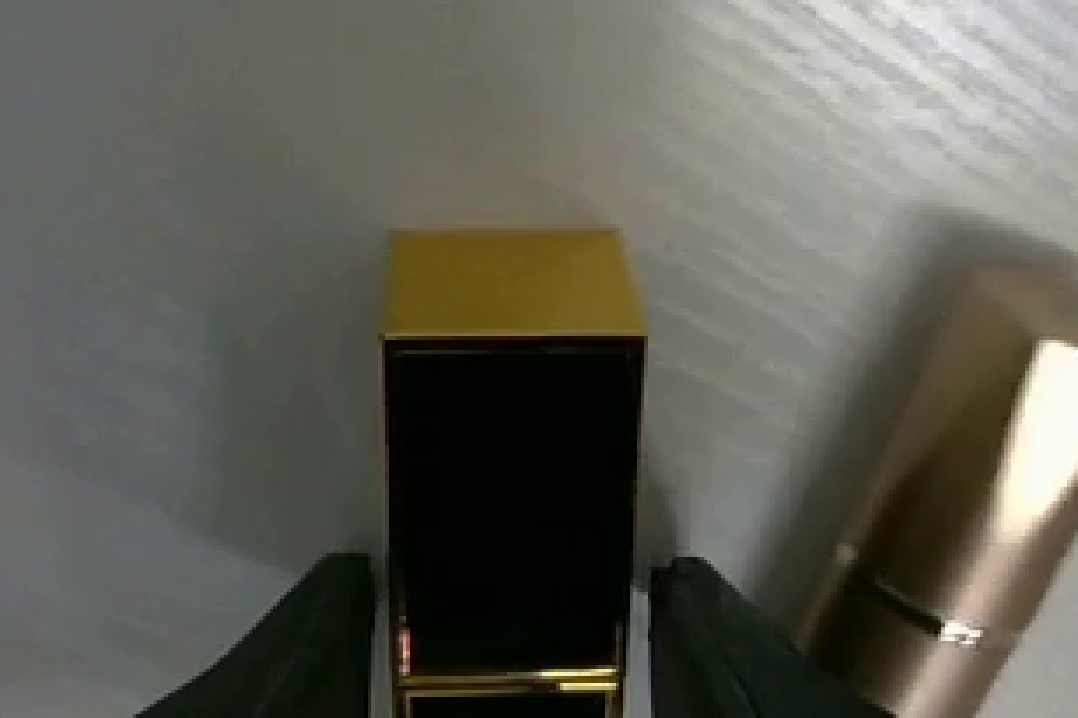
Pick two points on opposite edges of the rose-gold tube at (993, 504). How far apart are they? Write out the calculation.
Real size ≈ 1.9 cm
Edges: (883, 451), (1072, 543)
Apparent size = sqrt((1072 - 883)^2 + (543 - 451)^2) = 210 px
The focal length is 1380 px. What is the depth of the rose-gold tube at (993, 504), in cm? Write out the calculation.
Depth = focal length * real size / apparent size = 1380 * 1.9 / 210 = 12.5 cm
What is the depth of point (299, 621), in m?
0.119
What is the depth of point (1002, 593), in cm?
13.0
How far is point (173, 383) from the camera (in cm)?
13.6
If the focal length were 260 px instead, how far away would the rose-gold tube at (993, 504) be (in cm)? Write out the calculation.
Depth = focal length * real size / apparent size = 260 * 1.9 / 210 = 2.4 cm
